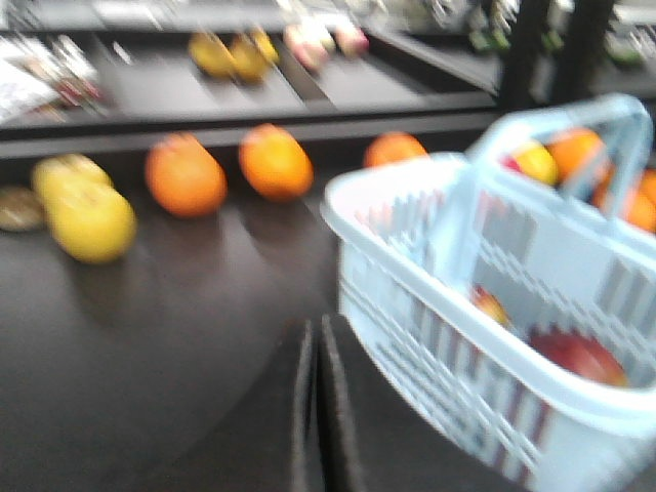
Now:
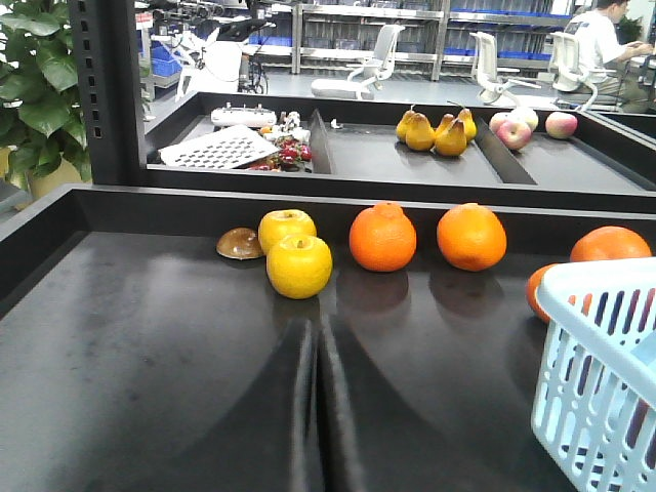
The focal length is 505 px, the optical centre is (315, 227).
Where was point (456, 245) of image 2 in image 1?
[262, 175]
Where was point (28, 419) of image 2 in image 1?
out of view
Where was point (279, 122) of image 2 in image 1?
[52, 55]
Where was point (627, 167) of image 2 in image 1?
[411, 79]
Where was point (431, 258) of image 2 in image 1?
[241, 193]
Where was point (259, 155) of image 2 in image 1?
[33, 99]
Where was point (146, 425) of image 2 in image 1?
out of view
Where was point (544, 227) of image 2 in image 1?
[342, 146]
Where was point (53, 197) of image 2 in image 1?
out of view
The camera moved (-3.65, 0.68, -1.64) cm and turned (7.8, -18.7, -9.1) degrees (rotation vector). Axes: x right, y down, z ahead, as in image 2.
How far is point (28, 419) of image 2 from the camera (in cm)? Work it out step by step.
Match in image 1: out of view, so can't triangulate
Depth ≈ 44.2 cm
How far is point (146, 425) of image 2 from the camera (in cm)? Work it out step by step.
Match in image 1: out of view, so can't triangulate
Depth ≈ 44.4 cm
